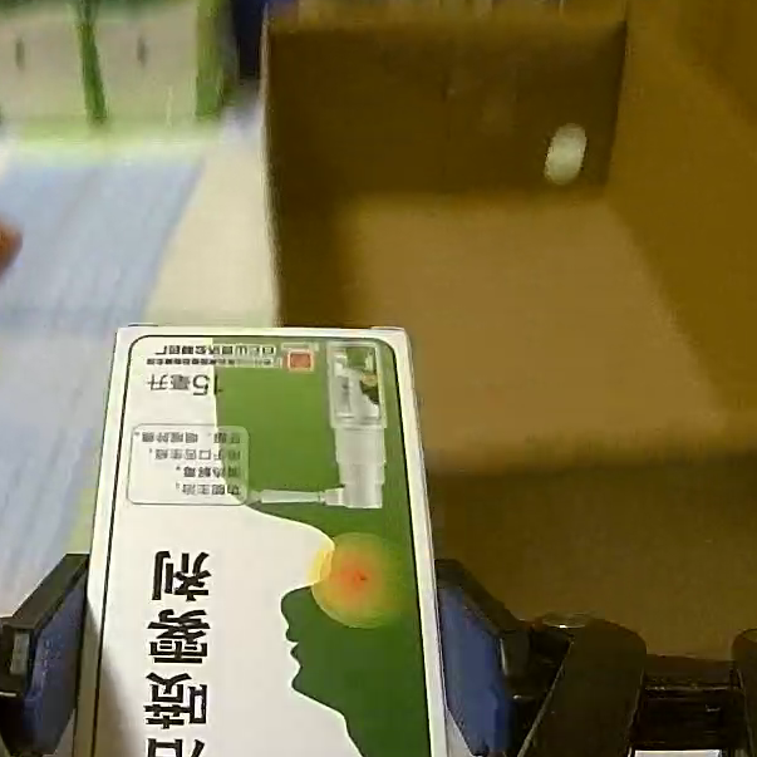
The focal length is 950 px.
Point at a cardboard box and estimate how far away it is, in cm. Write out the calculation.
Location: (260, 654)
Edges: (88, 583), (434, 583)
Size in pixels = 434 - 88 = 346 px
Real size ≈ 4.9 cm
Distance from the camera = focal length × real size / size in pixels = 950 × 4.9 / 346 = 13.5 cm
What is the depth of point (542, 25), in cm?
49.0
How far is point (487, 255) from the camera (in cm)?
52.7
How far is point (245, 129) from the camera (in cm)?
66.0
